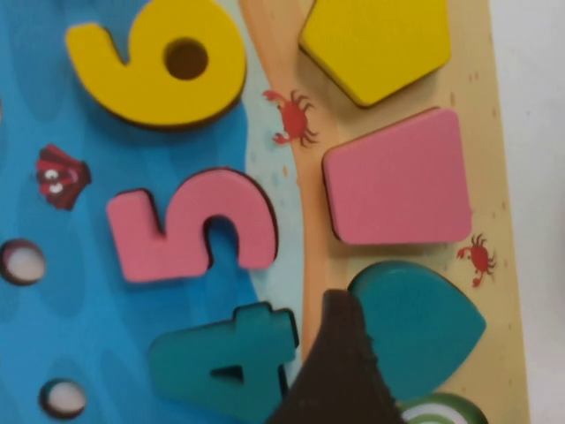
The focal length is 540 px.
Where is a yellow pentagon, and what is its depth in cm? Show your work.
Location: (374, 45)
Edges: (307, 53), (450, 53)
Span in the image = 450 - 307 = 143 px
Physical span: about 3.2 cm
Distance = focal length * physical span / span in the image = 540 * 3.2 / 143 = 12.1 cm
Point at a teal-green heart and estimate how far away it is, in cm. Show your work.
Location: (428, 322)
Edges: (400, 261), (446, 380)
Span in the image = sqrt((446 - 400)^2 + (380 - 261)^2) = 128 px
Physical span: about 3.4 cm
Distance = focal length * physical span / span in the image = 540 * 3.4 / 128 = 14.3 cm
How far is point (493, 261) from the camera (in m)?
0.14
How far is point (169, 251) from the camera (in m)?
0.13
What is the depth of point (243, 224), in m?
0.12
